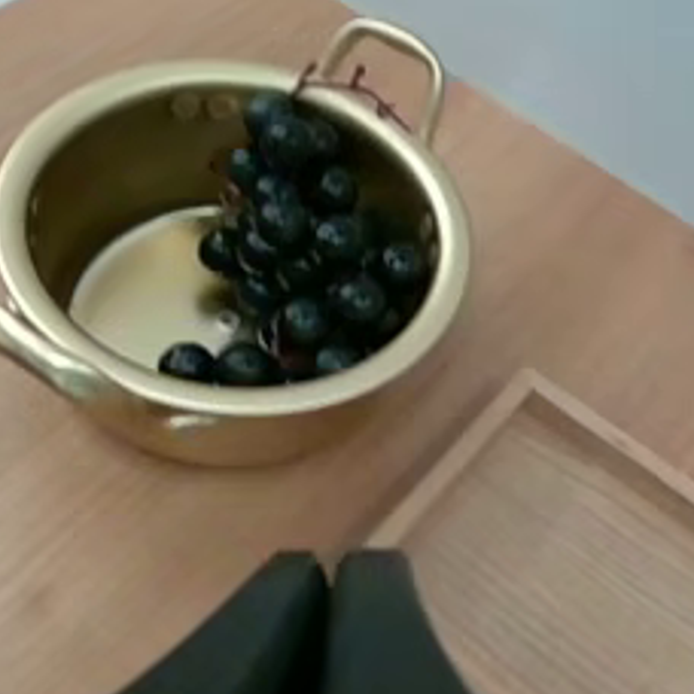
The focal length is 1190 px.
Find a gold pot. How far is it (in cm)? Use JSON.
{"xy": [108, 187], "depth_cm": 45.1}
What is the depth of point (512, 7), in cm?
55.9
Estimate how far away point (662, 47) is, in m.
0.52
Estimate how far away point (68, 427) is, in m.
0.43
